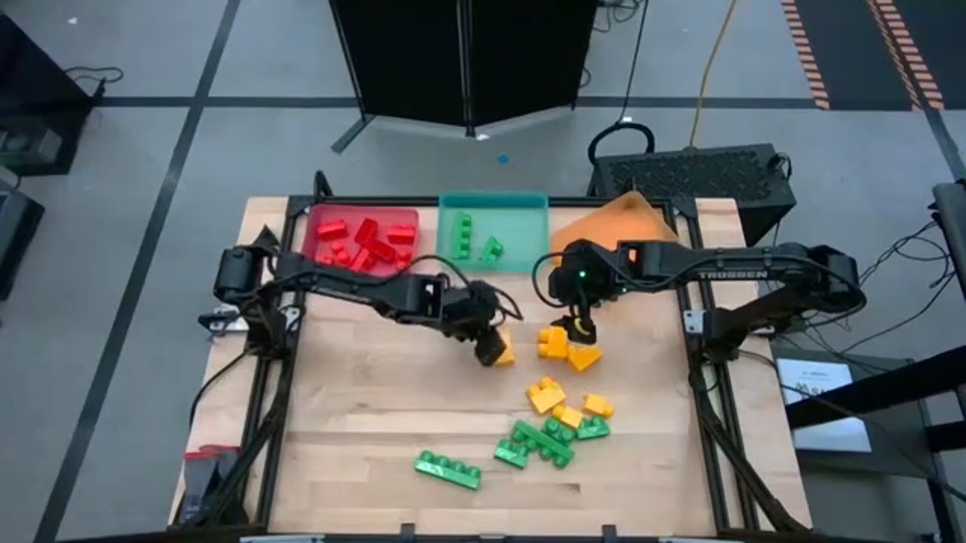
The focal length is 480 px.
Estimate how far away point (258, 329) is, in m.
0.867
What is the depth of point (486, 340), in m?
0.854
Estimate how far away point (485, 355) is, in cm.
84.6
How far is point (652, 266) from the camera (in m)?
0.722
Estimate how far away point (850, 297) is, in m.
0.666
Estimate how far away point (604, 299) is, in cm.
82.8
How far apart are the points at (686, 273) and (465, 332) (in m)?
0.379
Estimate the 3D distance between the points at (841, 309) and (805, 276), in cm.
9.0
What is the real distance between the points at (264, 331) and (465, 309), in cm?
38.9
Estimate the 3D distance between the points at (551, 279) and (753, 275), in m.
0.308
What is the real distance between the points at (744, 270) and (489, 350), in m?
0.418
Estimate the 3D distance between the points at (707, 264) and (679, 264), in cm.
3.7
